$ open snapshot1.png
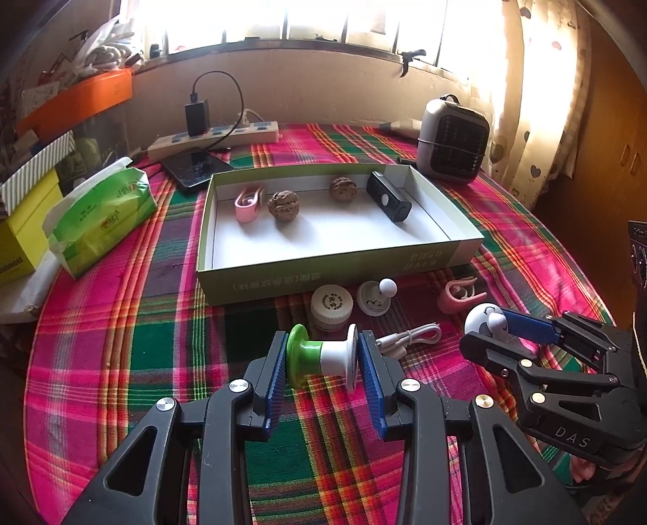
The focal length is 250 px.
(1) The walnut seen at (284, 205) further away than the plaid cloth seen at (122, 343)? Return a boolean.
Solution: true
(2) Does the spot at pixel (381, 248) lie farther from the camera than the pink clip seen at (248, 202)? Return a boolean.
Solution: false
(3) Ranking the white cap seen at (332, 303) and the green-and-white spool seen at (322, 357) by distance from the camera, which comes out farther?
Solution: the white cap
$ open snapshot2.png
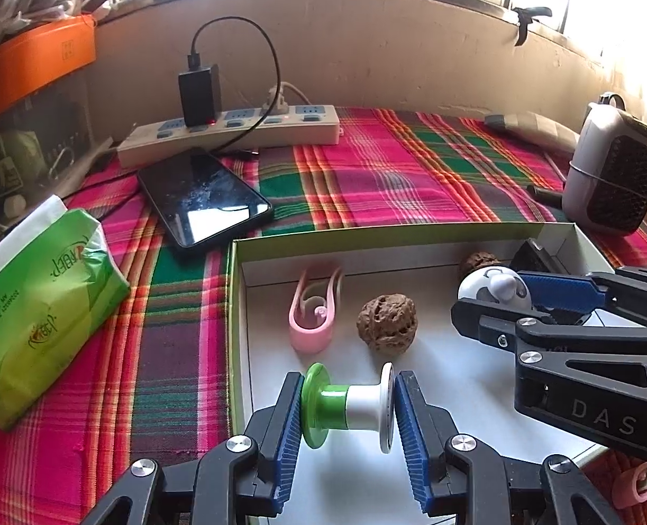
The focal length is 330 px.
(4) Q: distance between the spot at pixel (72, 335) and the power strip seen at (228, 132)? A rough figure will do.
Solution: 0.25 m
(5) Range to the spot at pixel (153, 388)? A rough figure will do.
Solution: 0.14 m
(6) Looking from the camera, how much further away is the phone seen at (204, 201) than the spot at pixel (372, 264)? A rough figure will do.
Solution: 0.05 m
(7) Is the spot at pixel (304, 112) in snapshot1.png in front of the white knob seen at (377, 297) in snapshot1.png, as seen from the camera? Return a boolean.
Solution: false
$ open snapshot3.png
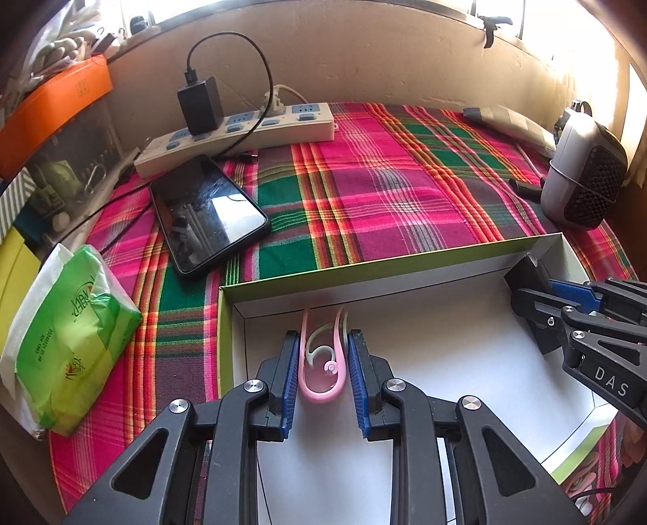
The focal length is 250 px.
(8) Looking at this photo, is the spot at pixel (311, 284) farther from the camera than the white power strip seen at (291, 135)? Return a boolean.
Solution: false
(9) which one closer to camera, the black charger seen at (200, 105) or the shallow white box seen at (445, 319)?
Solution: the shallow white box
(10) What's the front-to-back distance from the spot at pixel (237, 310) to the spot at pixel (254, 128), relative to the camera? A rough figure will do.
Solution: 0.10 m
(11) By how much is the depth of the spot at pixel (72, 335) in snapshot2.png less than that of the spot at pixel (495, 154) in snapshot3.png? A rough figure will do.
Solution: 0.12 m
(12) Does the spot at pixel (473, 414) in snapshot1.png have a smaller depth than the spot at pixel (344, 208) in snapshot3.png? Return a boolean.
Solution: true
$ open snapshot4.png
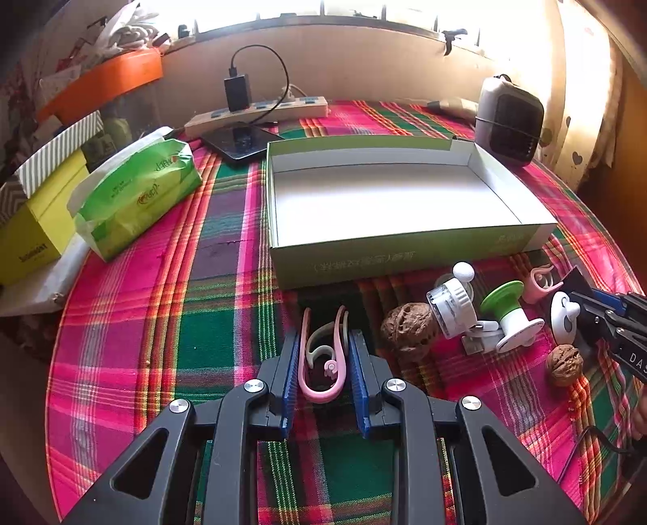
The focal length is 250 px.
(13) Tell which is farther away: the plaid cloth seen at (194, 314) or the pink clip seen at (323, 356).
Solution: the plaid cloth
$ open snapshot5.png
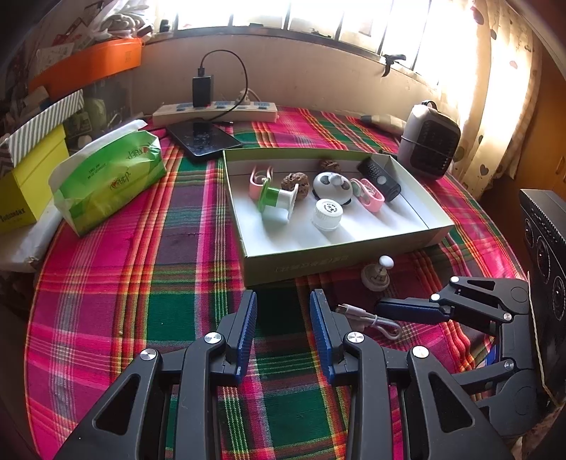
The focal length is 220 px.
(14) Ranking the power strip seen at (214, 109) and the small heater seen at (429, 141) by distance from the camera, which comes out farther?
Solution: the power strip
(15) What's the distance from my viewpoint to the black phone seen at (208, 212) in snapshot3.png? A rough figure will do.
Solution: 0.18 m
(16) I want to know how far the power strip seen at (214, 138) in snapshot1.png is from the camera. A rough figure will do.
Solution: 0.36 m
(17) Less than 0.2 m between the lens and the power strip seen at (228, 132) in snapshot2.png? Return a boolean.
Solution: false
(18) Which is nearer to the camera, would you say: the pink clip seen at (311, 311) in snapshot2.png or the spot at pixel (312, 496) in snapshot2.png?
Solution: the spot at pixel (312, 496) in snapshot2.png
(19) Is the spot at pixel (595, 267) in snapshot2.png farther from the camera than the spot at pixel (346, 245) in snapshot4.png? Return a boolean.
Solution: true
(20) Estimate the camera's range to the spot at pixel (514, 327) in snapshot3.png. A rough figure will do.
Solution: 0.13 m
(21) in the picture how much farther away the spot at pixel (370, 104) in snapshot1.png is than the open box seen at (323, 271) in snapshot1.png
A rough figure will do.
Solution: 0.35 m
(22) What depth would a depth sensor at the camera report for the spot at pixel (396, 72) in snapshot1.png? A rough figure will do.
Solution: 0.46 m
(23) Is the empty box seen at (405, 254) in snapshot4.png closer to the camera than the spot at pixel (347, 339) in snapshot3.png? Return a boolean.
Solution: false
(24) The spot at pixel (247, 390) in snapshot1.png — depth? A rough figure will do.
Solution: 0.08 m
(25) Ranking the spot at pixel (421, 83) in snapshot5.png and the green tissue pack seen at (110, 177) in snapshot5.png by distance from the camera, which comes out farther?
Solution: the spot at pixel (421, 83) in snapshot5.png
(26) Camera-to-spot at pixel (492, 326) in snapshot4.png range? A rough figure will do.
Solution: 0.11 m
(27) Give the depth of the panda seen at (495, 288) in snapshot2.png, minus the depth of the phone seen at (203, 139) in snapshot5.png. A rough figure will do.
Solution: -0.14 m
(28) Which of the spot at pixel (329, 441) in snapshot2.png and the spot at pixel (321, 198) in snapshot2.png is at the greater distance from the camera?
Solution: the spot at pixel (321, 198) in snapshot2.png
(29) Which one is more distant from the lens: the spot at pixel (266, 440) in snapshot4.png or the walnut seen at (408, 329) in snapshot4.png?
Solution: the walnut seen at (408, 329) in snapshot4.png
